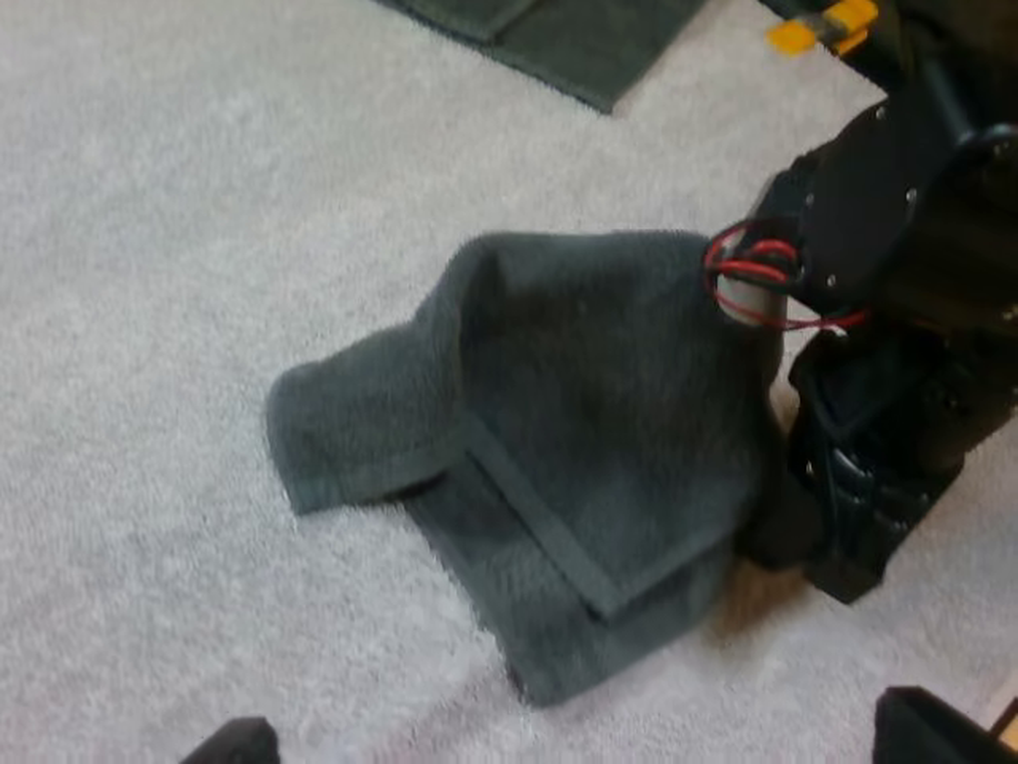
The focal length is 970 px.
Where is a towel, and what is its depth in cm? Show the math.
Pixel: (567, 420)
Opposite edges: (438, 284), (683, 629)
Size in the image = sqrt((683 - 438)^2 + (629 - 284)^2) = 423 px
Real size ≈ 17.8 cm
Depth = focal length * real size / size in the image = 970 * 17.8 / 423 = 40.8 cm
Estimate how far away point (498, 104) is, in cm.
56.0
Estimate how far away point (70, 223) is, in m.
0.460
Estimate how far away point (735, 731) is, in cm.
37.3
